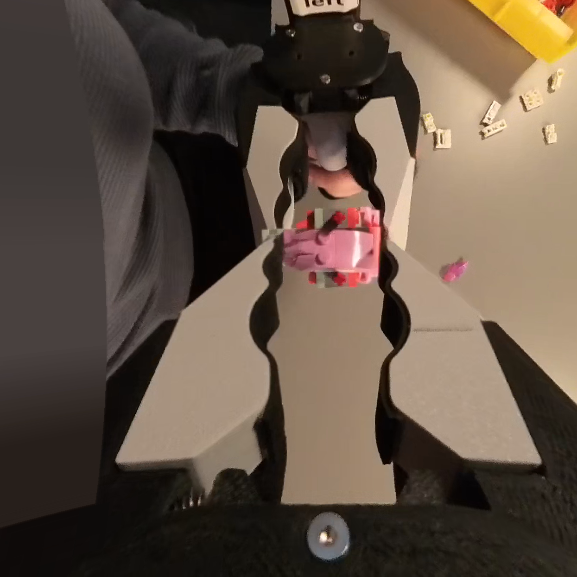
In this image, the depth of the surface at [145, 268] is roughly 32.7 centimetres.
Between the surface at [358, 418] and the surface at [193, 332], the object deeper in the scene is the surface at [358, 418].
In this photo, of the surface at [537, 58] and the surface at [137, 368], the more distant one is the surface at [537, 58].
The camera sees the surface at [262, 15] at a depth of 99.2 centimetres.
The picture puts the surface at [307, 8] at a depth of 21.1 centimetres.
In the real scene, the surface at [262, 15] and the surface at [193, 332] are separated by 116.8 centimetres, point to point.
